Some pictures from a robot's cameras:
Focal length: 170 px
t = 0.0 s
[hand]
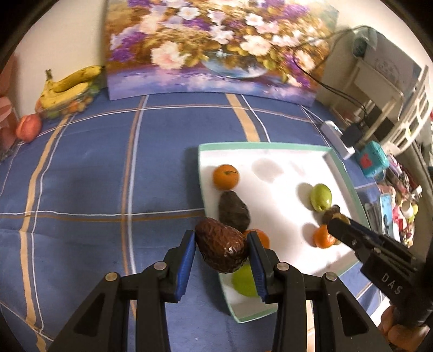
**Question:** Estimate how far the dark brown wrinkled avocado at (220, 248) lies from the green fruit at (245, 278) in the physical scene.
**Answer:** Just about 0.078 metres.

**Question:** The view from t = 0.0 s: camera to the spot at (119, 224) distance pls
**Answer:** It's about 0.181 metres away.

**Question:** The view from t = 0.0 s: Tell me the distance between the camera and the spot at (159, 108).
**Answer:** The depth is 0.292 metres.

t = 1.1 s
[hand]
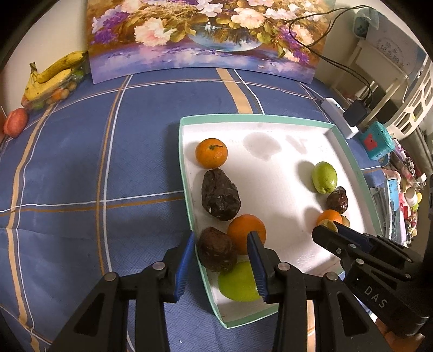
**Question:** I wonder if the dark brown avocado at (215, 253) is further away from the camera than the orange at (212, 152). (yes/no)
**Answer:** no

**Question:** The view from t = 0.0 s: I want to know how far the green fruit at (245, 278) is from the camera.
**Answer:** The depth is 0.148 metres.

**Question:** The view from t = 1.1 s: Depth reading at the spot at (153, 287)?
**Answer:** Looks like 0.058 metres.

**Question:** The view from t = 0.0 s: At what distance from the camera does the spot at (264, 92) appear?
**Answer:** Roughly 0.375 metres from the viewpoint.

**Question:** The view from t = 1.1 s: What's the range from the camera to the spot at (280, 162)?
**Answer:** Looks like 0.217 metres.

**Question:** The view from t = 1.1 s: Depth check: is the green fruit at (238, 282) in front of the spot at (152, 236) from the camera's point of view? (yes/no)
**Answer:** yes

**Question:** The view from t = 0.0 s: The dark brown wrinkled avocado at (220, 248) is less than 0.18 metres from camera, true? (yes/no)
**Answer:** yes

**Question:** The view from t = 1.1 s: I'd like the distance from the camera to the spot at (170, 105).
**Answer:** Depth: 0.224 metres.

